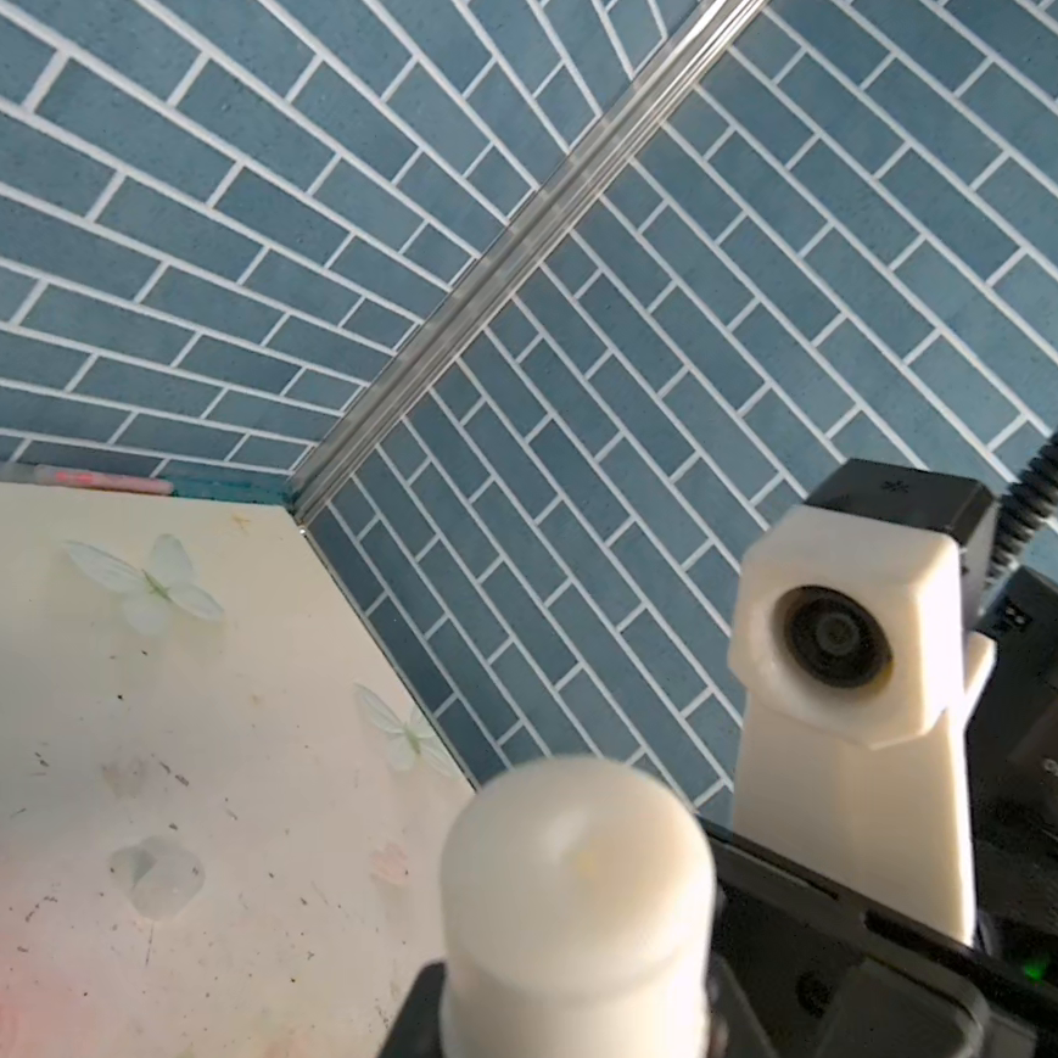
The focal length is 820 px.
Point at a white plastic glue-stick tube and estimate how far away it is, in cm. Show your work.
Location: (576, 851)
Endpoints: (447, 970), (706, 970)
Size in the image = 706 - 447 = 259 px
Actual size ≈ 2.1 cm
Distance = focal length * actual size / size in the image = 820 * 2.1 / 259 = 6.6 cm
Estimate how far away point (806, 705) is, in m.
0.148
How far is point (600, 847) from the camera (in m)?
0.068
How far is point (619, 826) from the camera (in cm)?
7.0
